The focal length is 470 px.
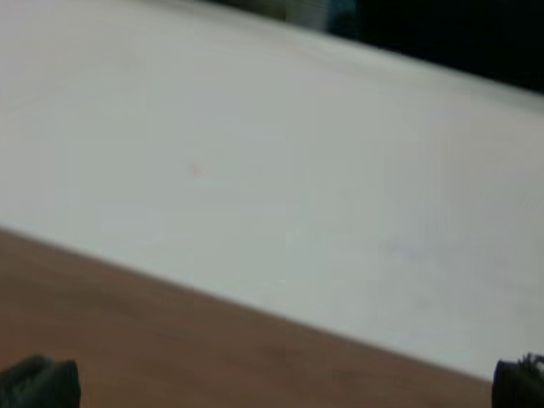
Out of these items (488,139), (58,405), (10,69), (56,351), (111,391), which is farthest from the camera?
(10,69)

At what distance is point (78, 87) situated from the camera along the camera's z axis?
644 mm

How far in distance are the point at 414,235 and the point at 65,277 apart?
45.7 cm

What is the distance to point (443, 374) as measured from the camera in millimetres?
616

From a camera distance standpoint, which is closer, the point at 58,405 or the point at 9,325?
the point at 58,405

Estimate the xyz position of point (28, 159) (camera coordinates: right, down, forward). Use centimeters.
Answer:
(-34.5, -6.3, 67.7)

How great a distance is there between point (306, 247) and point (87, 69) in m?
0.38

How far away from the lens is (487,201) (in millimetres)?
588

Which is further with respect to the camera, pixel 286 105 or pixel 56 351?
pixel 286 105

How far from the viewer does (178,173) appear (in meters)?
0.65

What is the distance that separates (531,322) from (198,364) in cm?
44.2

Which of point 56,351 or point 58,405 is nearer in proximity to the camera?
point 58,405

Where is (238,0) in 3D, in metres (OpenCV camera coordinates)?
(-0.044, -0.272, 0.634)

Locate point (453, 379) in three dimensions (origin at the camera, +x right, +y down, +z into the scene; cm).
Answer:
(24.2, 23.4, 60.6)

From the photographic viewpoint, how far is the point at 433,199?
59.8 centimetres

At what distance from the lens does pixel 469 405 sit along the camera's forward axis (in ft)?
1.83

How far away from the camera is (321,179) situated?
0.62m

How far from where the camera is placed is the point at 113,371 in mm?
460

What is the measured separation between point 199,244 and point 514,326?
1.459ft

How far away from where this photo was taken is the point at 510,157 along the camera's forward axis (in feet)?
1.88

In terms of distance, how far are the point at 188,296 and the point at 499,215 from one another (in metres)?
0.43

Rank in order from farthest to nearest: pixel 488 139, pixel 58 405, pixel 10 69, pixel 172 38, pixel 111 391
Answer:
pixel 10 69
pixel 172 38
pixel 488 139
pixel 111 391
pixel 58 405

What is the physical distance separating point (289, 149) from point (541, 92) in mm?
338
